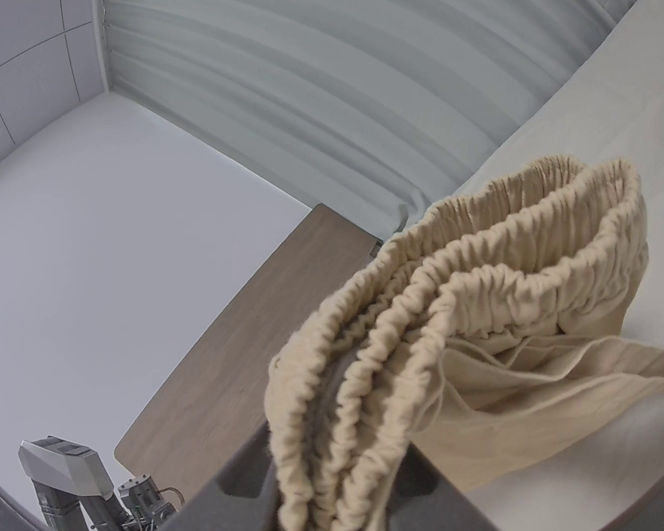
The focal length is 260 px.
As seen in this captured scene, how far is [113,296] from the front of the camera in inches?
35.77

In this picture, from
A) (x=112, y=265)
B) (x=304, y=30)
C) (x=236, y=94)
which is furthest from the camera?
(x=236, y=94)

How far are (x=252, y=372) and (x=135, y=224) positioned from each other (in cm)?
93.5

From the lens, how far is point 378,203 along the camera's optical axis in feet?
4.044

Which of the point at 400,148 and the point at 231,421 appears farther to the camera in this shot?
the point at 400,148

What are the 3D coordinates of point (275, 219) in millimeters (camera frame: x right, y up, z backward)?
(-305, 250, -1360)

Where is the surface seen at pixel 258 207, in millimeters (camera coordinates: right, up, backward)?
(-404, 319, -1361)

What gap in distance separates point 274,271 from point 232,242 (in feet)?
0.909

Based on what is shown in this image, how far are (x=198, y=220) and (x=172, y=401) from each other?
85.1 centimetres

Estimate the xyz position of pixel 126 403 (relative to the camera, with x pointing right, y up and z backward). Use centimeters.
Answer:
(-77.4, -52.2, -73.2)

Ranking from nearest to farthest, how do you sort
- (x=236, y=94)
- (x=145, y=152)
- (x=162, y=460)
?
(x=162, y=460)
(x=236, y=94)
(x=145, y=152)

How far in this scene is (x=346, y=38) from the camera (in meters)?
0.761

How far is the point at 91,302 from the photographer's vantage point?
857mm

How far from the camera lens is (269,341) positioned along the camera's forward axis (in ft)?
3.268

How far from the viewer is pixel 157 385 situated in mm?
809

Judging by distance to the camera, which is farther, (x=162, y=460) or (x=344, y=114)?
(x=344, y=114)

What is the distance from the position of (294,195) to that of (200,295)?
2.413ft

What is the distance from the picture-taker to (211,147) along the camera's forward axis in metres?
1.447

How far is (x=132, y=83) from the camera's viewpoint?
1.299m

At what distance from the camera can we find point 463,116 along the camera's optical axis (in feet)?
2.643

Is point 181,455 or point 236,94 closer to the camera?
point 181,455

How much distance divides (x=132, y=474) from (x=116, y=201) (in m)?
1.282

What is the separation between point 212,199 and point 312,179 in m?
0.551
